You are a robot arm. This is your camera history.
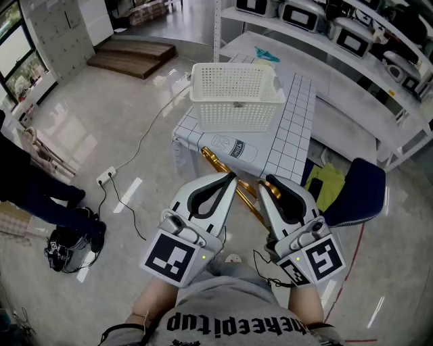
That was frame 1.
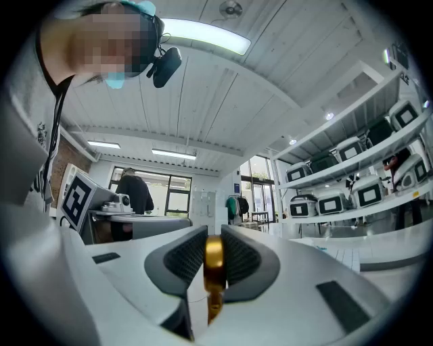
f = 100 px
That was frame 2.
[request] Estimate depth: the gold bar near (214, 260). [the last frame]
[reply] 0.08 metres
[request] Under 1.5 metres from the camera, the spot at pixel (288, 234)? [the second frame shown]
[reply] no
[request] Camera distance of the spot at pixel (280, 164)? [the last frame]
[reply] 5.08 metres
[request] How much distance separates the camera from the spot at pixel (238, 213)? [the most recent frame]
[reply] 3.42 metres
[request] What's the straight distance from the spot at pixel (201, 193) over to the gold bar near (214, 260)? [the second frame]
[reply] 3.51 metres
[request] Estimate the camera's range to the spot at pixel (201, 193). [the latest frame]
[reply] 3.48 metres
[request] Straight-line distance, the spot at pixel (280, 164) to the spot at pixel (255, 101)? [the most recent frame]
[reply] 4.72 metres
